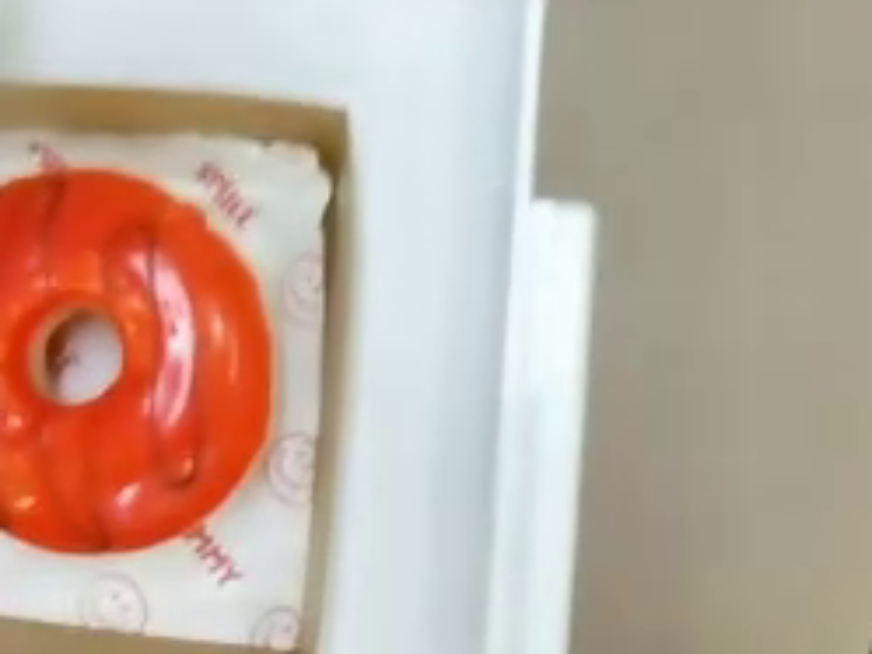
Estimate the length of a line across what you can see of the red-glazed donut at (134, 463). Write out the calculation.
Actual size ≈ 8.9 cm
Edges: (87, 173), (87, 550)
Size in the image = 550 - 173 = 377 px
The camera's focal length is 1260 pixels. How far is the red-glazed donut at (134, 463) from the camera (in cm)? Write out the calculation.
Distance = focal length × actual size / size in the image = 1260 × 8.9 / 377 = 29.7 cm
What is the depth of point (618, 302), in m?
0.317
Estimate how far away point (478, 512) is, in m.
0.310
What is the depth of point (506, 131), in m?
0.309
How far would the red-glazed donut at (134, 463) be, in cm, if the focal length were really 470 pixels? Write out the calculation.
Distance = focal length × actual size / size in the image = 470 × 8.9 / 377 = 11.1 cm
